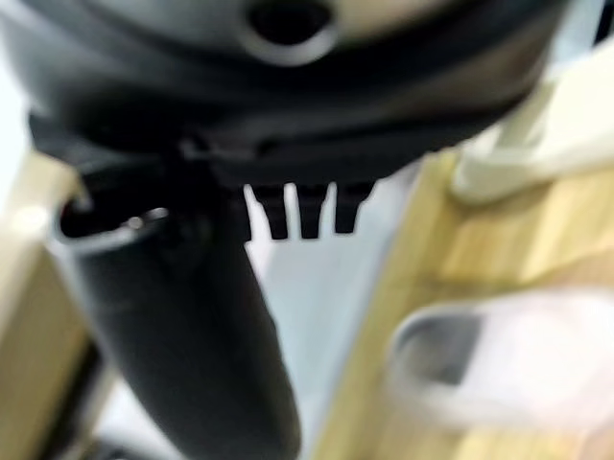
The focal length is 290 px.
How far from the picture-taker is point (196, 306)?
61 millimetres

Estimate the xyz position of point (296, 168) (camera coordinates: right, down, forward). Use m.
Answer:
(-0.003, -0.016, 0.064)

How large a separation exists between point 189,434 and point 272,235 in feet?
0.25

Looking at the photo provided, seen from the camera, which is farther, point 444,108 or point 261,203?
point 261,203

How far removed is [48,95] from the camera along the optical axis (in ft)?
0.15

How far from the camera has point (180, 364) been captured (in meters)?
0.07

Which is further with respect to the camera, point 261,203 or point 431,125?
point 261,203

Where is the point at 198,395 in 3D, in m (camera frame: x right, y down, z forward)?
(-0.027, 0.038, 0.070)

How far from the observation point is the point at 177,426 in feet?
0.24

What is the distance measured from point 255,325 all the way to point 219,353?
0.44 inches

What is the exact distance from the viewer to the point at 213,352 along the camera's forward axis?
0.221 ft

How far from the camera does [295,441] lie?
0.321 feet

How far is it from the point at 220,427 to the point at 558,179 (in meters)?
0.32

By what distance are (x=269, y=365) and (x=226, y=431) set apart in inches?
0.79

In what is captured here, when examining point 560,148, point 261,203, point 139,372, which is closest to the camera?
point 139,372

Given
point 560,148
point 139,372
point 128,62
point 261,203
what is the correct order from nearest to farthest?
point 128,62
point 139,372
point 261,203
point 560,148

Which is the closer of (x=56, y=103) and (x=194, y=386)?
(x=56, y=103)

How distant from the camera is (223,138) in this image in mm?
55

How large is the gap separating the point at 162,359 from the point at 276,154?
0.168 ft

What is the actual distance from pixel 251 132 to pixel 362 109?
2.1cm

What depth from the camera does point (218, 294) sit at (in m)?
0.07

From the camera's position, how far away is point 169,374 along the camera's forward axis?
0.215 feet

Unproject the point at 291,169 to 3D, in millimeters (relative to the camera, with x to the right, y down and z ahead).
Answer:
(-4, -16, 65)
